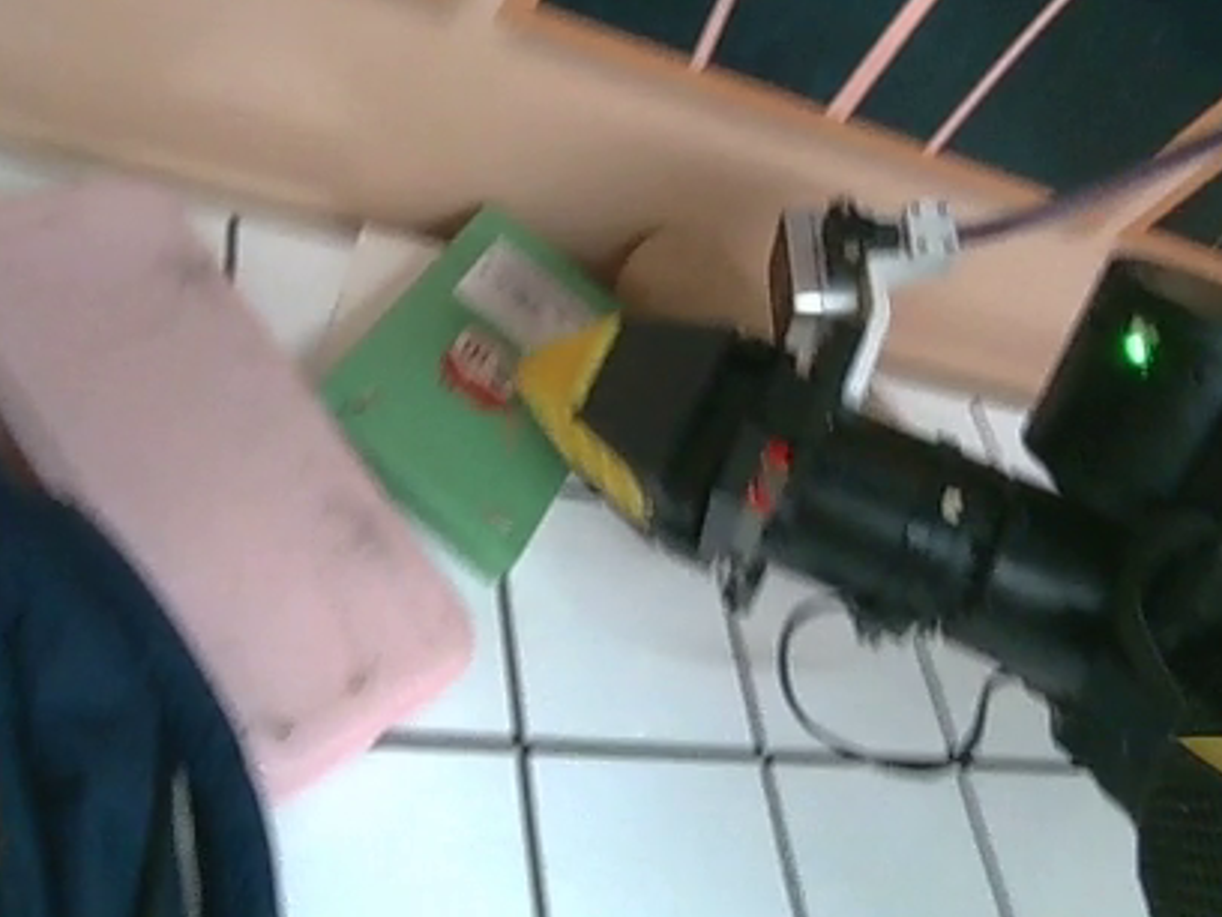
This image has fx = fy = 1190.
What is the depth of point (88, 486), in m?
0.331
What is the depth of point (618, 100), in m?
0.470
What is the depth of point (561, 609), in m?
0.423
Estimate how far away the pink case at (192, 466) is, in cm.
37.3
